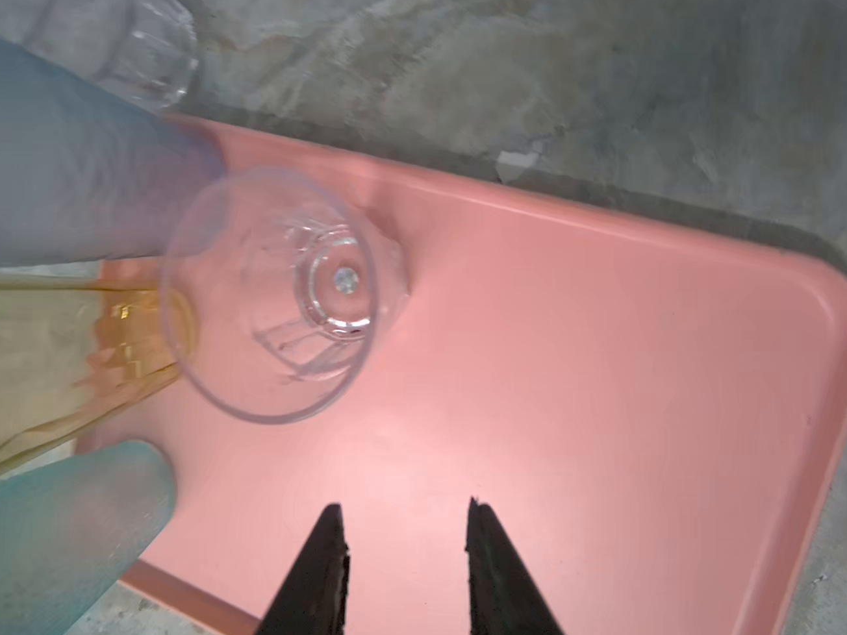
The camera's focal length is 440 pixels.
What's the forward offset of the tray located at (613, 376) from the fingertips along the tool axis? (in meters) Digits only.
0.109
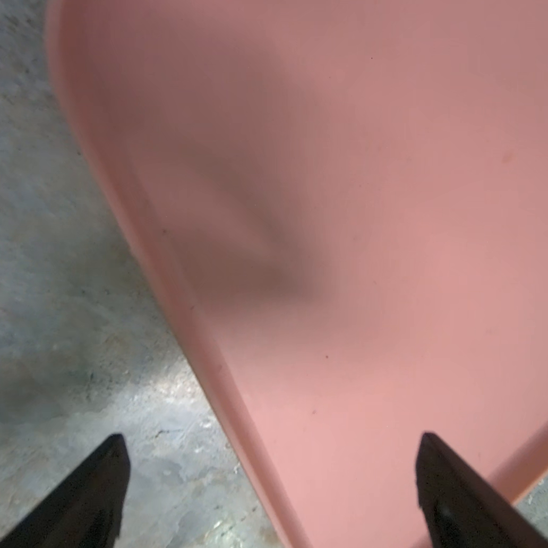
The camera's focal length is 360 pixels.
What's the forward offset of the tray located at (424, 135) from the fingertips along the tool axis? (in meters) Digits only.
0.076
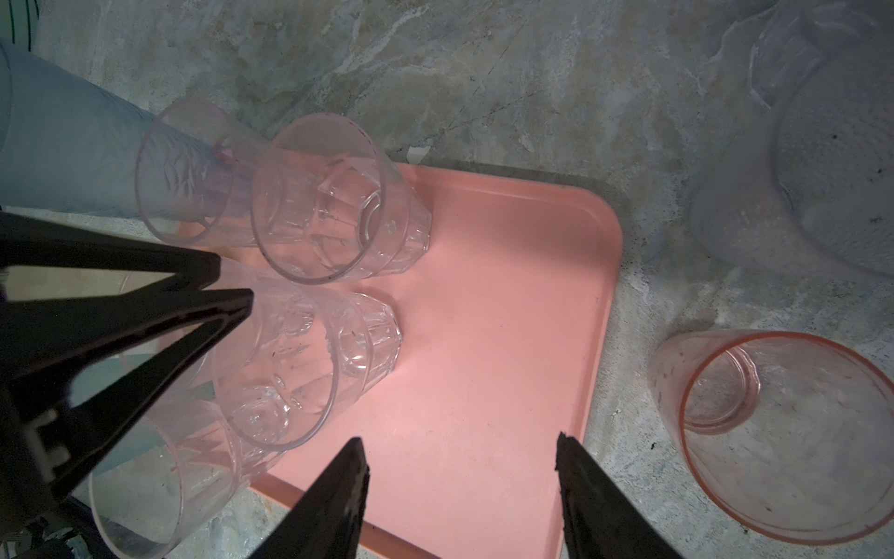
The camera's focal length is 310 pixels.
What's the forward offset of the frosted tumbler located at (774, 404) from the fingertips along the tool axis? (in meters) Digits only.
0.069
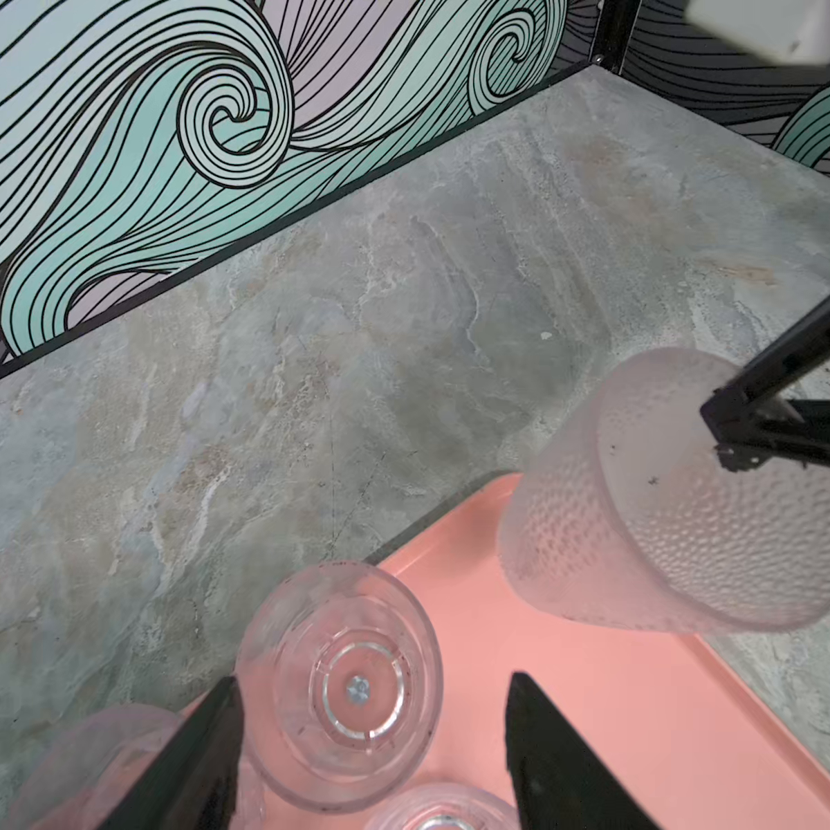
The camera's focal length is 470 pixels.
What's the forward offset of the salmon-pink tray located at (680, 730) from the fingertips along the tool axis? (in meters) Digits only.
0.084
